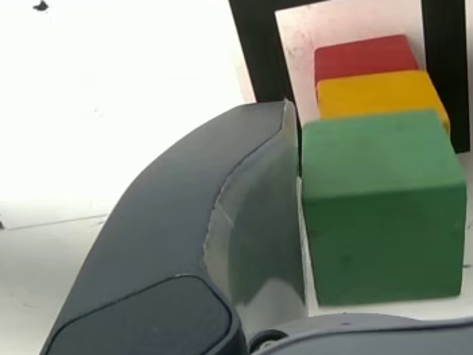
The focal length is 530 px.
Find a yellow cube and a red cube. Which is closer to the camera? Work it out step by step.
Yellow cube: pixel (407, 91), depth ~ 18.6 cm
Red cube: pixel (377, 54), depth ~ 21.6 cm
Depths: 18.6 < 21.6
Closer to the camera: yellow cube
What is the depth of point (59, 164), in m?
0.271
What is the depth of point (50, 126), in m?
0.259
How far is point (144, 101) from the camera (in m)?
0.250
